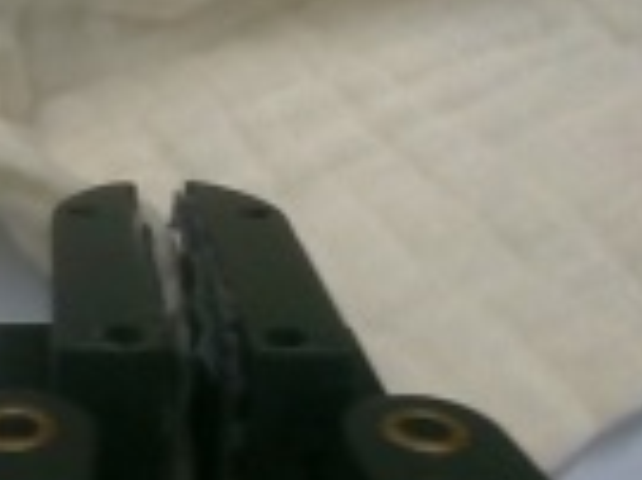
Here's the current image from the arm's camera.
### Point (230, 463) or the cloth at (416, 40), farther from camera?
The cloth at (416, 40).

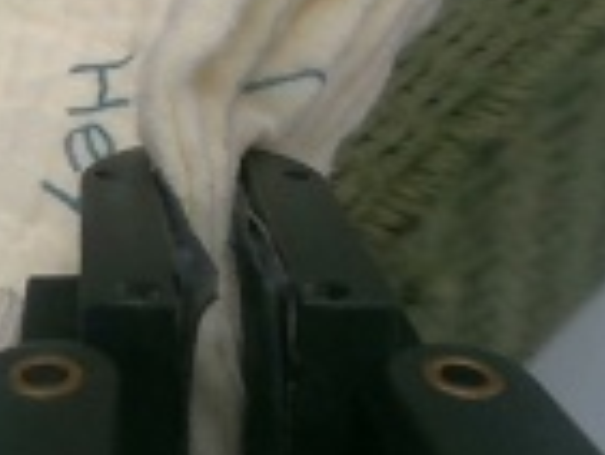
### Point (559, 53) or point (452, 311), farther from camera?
Point (452, 311).

